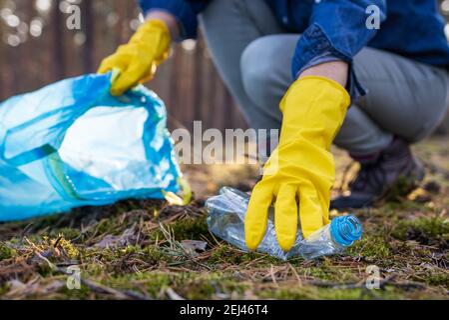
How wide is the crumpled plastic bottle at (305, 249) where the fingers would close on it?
About 61mm
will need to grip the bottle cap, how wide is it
About 38mm
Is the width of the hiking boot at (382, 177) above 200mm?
No
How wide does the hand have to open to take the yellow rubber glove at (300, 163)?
About 92mm
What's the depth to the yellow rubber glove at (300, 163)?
About 1115mm
